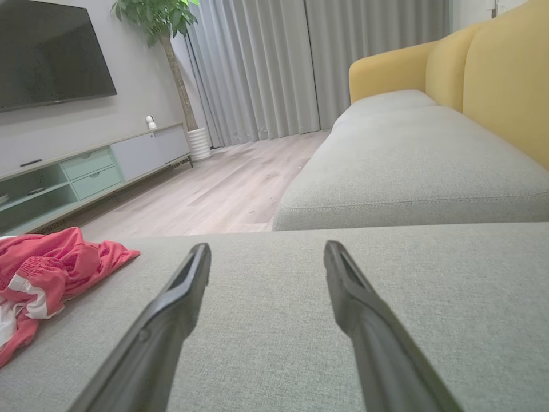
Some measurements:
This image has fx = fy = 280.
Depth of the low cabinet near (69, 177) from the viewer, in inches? about 76.8 inches
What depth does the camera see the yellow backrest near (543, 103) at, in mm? about 629 millimeters
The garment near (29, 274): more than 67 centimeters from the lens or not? no
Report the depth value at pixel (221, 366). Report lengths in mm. about 216 millimeters
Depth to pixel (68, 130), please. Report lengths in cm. about 232.8 centimeters
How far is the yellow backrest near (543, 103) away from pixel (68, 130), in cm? about 290.6 centimeters
